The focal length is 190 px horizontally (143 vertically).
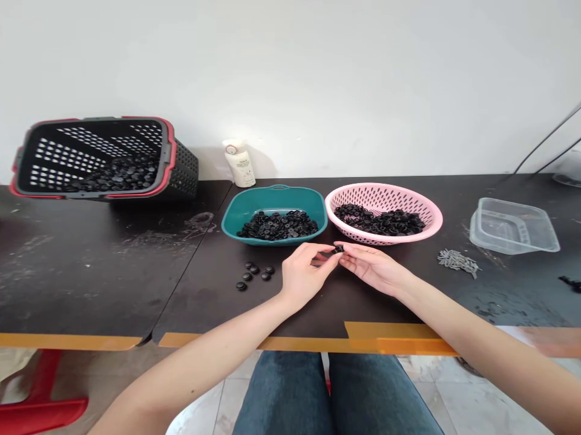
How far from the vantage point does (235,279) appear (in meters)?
0.371

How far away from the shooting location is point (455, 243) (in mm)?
424

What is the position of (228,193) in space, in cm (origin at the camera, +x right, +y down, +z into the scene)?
(-19.9, -10.2, 61.8)

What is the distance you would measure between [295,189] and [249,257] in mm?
249

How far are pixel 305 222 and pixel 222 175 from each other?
1.334 feet

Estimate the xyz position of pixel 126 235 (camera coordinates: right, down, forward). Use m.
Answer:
(-0.420, 0.060, 0.491)

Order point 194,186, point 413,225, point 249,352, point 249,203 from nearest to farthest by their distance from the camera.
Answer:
point 249,352, point 413,225, point 249,203, point 194,186

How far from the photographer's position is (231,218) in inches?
16.43

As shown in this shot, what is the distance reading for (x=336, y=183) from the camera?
674mm

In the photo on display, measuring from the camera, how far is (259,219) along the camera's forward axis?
490 millimetres

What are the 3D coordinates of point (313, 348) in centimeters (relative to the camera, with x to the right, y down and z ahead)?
(3.3, 25.4, 27.9)

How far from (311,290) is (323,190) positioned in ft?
1.635

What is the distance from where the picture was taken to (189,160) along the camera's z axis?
53.8cm

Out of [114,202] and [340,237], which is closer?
[340,237]

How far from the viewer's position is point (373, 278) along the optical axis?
1.041 feet

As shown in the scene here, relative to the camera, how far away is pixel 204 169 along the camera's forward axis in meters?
0.656

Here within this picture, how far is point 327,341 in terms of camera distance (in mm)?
283

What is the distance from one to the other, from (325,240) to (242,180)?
358 mm

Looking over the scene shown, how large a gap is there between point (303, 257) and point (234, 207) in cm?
23.6

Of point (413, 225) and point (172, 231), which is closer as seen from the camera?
point (413, 225)

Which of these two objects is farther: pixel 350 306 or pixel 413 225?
pixel 413 225

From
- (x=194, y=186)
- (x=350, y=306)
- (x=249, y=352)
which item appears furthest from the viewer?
(x=194, y=186)

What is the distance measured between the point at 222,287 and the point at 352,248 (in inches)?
9.96
